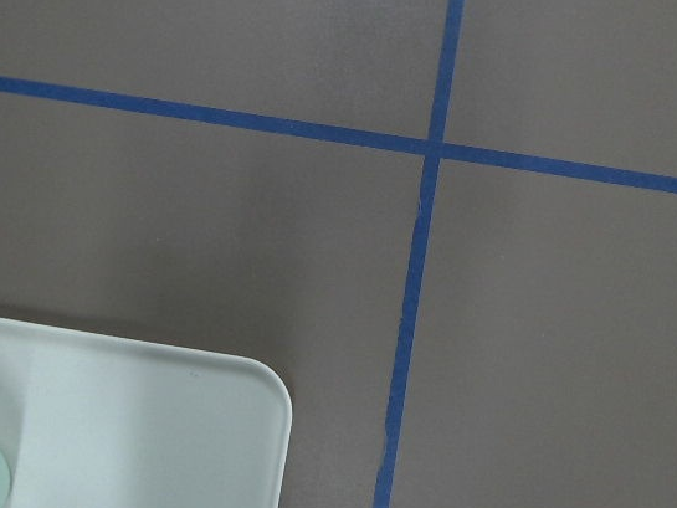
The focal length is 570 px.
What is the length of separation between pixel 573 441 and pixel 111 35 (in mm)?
397

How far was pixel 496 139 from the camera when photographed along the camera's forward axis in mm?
372

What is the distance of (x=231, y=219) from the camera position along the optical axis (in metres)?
0.37

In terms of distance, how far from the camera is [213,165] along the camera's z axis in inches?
14.58

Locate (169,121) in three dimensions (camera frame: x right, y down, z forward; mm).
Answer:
(-110, -86, 371)

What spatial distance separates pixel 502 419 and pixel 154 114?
29.7cm

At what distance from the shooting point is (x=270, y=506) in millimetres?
358

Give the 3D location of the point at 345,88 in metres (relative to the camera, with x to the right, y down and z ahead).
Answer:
(0.005, -0.107, 0.373)

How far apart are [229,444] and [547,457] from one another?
0.661ft

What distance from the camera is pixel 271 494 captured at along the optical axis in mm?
358

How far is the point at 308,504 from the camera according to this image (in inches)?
14.21

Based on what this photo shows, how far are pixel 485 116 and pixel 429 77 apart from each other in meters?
0.04

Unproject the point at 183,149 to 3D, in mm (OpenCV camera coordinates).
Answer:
(-100, -68, 371)

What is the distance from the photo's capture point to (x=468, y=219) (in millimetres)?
370

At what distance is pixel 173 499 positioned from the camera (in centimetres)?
35.8

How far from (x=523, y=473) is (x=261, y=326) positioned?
191mm

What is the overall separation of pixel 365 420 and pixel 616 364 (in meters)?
0.16

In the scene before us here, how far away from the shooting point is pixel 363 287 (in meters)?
0.37
